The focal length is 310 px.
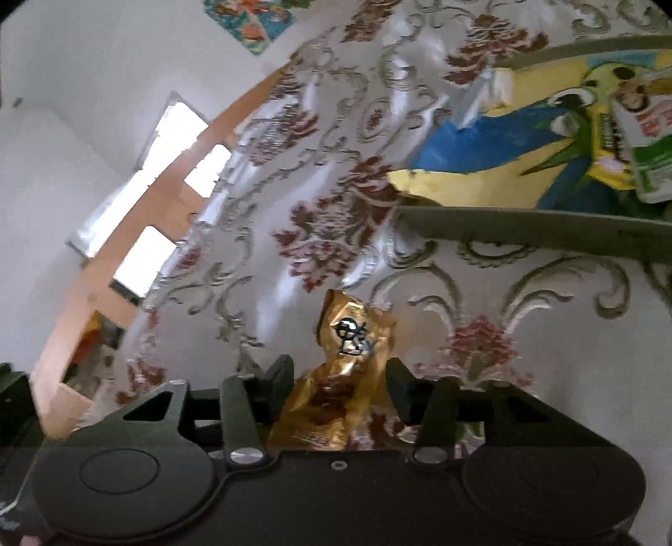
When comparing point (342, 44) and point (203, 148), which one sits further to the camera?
point (203, 148)

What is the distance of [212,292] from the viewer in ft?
0.98

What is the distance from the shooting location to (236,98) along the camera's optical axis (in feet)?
3.70

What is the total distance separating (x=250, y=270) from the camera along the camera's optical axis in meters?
0.30

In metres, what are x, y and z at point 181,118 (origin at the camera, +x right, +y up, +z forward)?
(-0.823, 0.888, 1.305)

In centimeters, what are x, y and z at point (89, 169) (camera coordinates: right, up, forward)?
(-191.1, 91.6, 168.9)

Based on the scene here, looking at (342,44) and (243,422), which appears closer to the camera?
(243,422)

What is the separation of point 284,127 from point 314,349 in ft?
1.47

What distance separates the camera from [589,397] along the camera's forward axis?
98 mm

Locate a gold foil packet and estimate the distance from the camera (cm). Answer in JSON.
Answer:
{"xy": [345, 349], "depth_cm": 14.2}

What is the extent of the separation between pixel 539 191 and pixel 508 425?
178mm

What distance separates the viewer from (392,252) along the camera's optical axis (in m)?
0.23

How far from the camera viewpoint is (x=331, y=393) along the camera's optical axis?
0.14 meters

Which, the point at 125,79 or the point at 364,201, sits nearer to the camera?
the point at 364,201

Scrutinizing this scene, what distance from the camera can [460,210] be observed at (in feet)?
0.57

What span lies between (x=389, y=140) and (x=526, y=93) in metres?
0.18

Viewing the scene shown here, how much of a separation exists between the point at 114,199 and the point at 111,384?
5.758 ft

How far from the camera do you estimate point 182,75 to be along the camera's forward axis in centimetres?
106.0
